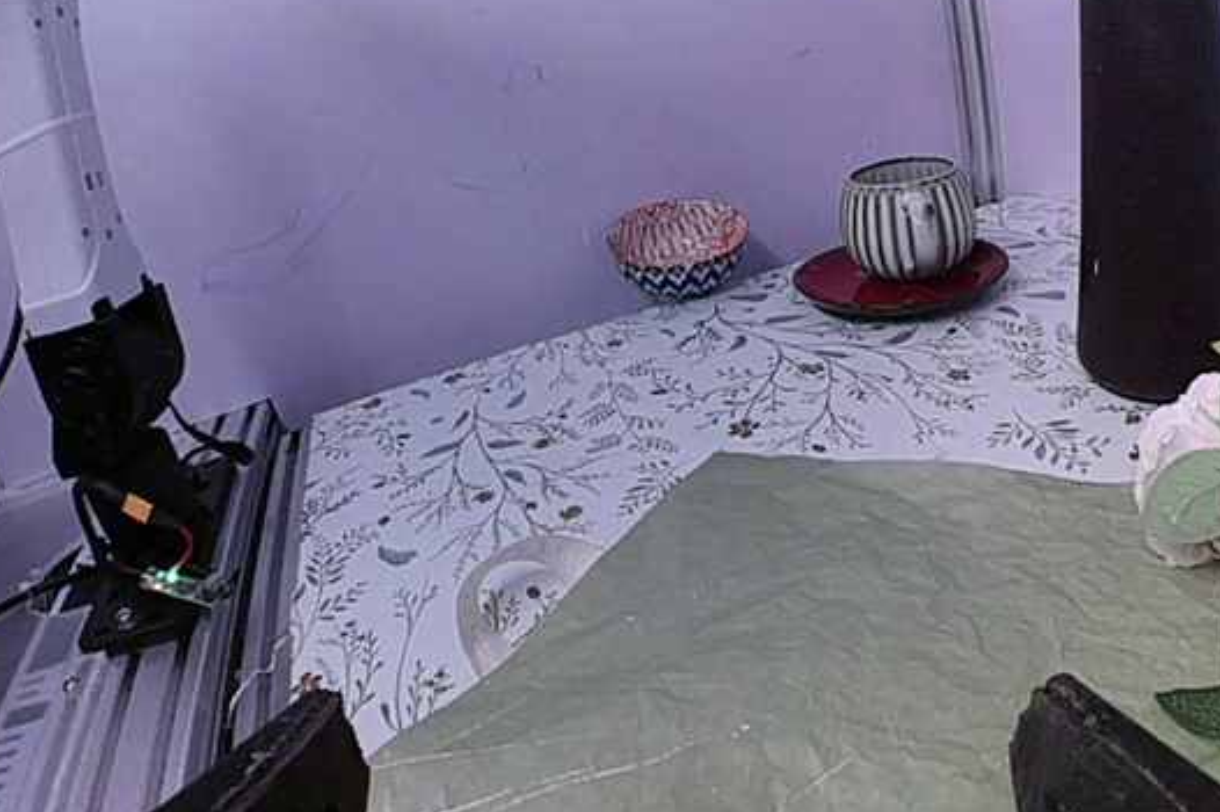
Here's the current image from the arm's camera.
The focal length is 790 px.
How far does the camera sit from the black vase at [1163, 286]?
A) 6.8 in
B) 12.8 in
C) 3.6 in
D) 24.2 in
B) 12.8 in
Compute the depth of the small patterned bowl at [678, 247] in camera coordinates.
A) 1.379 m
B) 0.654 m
B) 0.654 m
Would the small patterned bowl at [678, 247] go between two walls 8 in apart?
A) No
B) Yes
B) Yes
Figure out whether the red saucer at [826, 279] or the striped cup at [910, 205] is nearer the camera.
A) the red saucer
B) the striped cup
B) the striped cup
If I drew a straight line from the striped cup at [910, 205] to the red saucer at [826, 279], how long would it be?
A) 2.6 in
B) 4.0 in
B) 4.0 in
